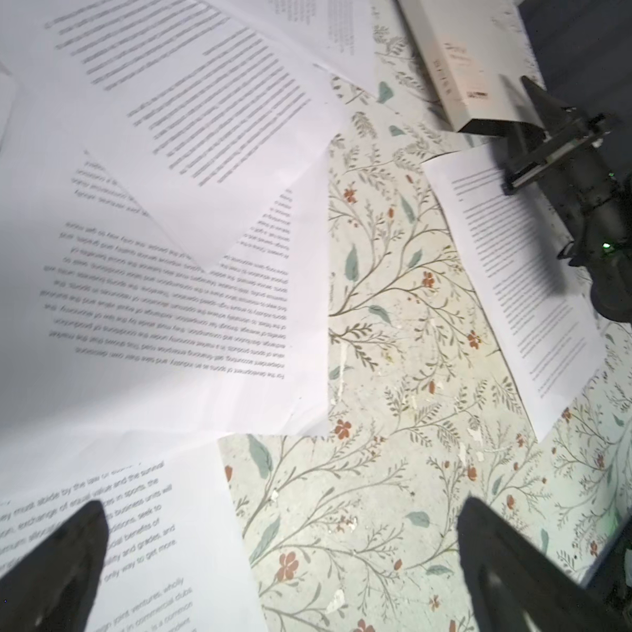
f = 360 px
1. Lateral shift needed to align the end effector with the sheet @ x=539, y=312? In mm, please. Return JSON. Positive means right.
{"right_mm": 308}
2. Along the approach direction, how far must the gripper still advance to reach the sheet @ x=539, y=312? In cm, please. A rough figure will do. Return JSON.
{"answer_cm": 31}
